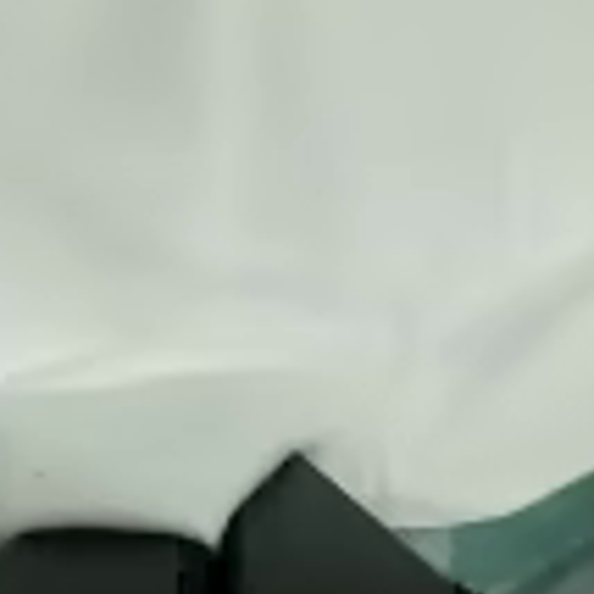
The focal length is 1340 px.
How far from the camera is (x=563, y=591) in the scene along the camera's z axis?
1.832 feet

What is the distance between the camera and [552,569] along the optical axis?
1.754 feet

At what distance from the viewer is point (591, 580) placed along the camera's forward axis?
0.58m

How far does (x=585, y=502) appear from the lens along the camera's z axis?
21.07 inches
